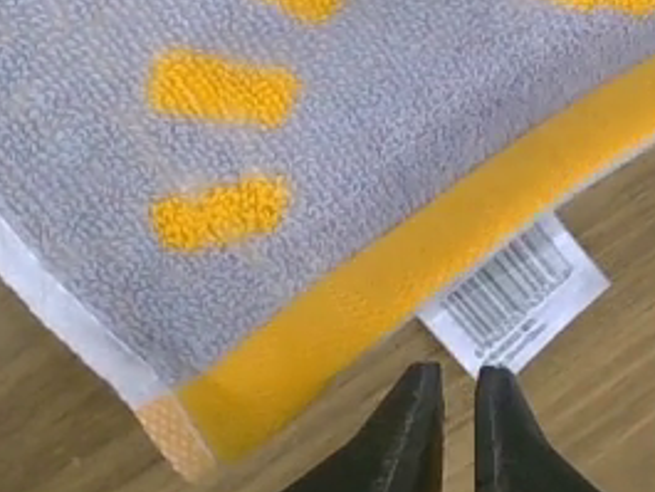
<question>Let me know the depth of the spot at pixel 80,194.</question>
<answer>14.8 cm</answer>
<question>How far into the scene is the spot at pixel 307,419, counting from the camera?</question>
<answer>18.2 cm</answer>
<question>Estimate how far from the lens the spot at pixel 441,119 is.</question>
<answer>15.2 cm</answer>
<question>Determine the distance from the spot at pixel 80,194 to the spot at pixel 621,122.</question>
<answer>8.5 cm</answer>
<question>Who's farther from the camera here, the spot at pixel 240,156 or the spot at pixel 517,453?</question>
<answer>the spot at pixel 240,156</answer>
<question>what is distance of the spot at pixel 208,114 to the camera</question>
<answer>14.7 cm</answer>
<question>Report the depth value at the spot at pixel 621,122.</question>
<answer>15.6 cm</answer>
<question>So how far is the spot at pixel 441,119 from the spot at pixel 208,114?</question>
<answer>3.5 cm</answer>
